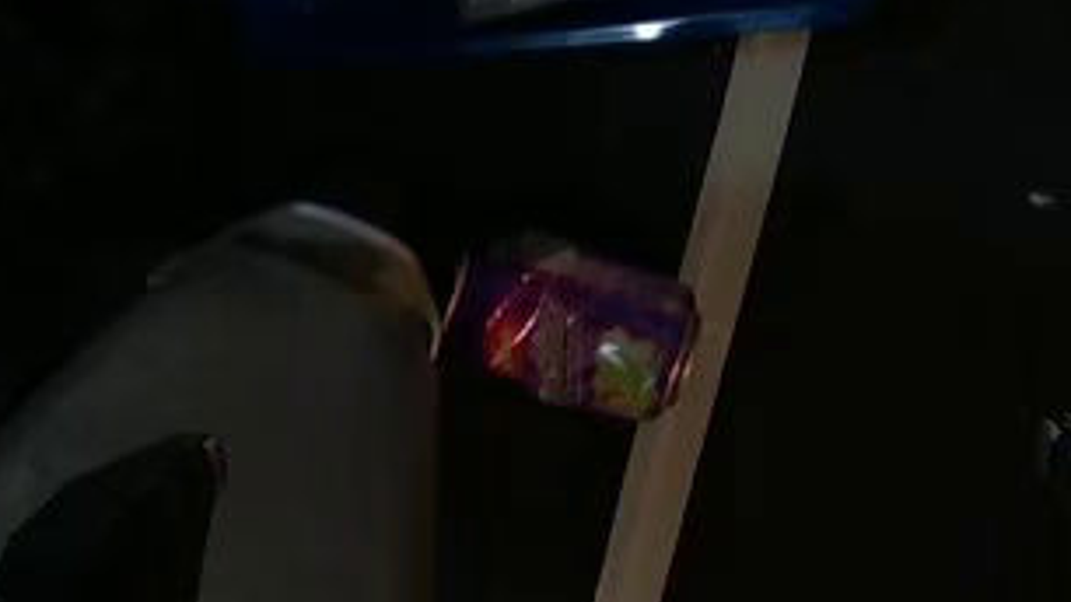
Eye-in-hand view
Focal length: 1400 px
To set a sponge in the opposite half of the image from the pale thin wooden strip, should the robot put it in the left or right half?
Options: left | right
left

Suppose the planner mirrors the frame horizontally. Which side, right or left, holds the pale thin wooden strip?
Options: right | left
left

